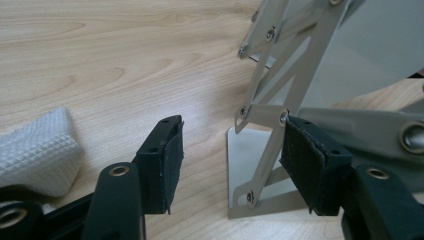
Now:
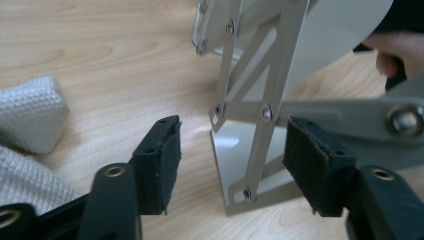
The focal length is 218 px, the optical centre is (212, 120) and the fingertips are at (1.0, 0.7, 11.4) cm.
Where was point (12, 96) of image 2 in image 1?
[26, 151]
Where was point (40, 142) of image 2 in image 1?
[56, 186]
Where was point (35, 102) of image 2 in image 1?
[50, 152]
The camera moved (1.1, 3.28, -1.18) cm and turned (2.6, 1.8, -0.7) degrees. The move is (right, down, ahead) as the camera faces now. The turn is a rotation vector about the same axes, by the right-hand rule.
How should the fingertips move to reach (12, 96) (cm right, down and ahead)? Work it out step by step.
In image 1: (26, 151)
Lens distortion: small
Without the rotation = (26, 151) rotated by (-2.6, -1.8, 0.7) degrees = (12, 160)
Parallax in y = 160 - 96 = 64 px
Pixels from centre = 160 - 120 = 40 px
Depth = (focal length * move down - pixels from centre * move ahead) / parallax = (218 * 3.28 - 40 * (-1.18)) / 64 = (715.04 - (-47.2)) / 64 = 762.24 / 64 = 11.9 cm
Right of the camera = (x - centre x) * depth / focal length = (12 - 212) * 11.9 / 218 = -10.9 cm
Down from the camera = (y - centre y) * depth / focal length = (96 - 120) * 11.9 / 218 = -1.3 cm
From the fingertips = (right, down, depth) - fingertips = (-10.9, -1.3, 11.9) - (1.0, 0.7, 11.4) = (-11.9, -2.0, 0.5) cm
Between the fingers? no
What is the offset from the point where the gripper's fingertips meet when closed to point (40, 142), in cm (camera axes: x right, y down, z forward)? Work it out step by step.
In image 1: (56, 186)
Lens distortion: small
Without the rotation = (56, 186) rotated by (-2.6, -1.8, 0.7) degrees = (42, 197)
Parallax in y = 197 - 142 = 55 px
Pixels from centre = 197 - 120 = 77 px
Depth = (focal length * move down - pixels from centre * move ahead) / parallax = (218 * 3.28 - 77 * (-1.18)) / 55 = (715.04 - (-90.86)) / 55 = 805.9 / 55 = 14.7 cm
Right of the camera = (x - centre x) * depth / focal length = (40 - 212) * 14.7 / 218 = -11.6 cm
Down from the camera = (y - centre y) * depth / focal length = (142 - 120) * 14.7 / 218 = 1.5 cm
From the fingertips = (right, down, depth) - fingertips = (-11.6, 1.5, 14.7) - (1.0, 0.7, 11.4) = (-12.6, 0.8, 3.3) cm
Between the fingers? no
